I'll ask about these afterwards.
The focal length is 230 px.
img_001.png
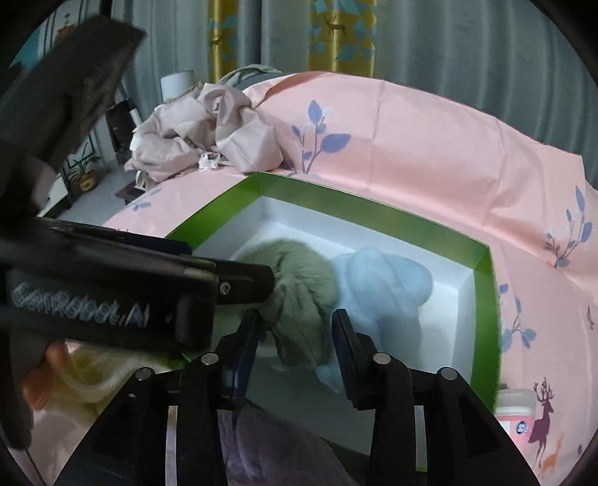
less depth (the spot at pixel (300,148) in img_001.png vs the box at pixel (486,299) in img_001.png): the box at pixel (486,299) in img_001.png
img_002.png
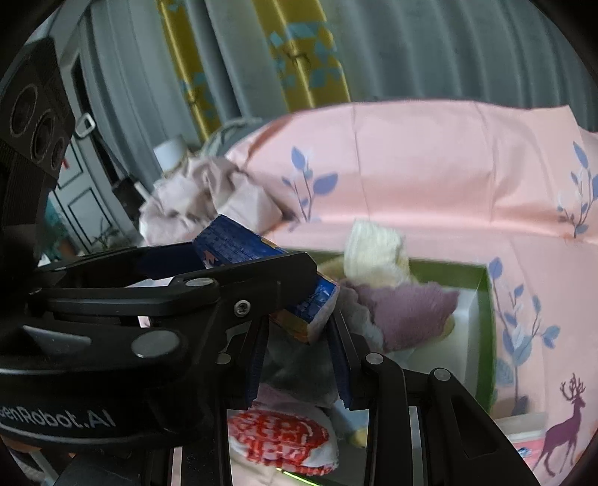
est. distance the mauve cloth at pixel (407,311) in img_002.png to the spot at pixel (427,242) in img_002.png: 247 millimeters
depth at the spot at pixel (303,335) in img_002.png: 98 millimeters
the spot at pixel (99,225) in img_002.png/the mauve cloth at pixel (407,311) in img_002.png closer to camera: the mauve cloth at pixel (407,311) in img_002.png
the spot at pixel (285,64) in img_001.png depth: 633 millimeters
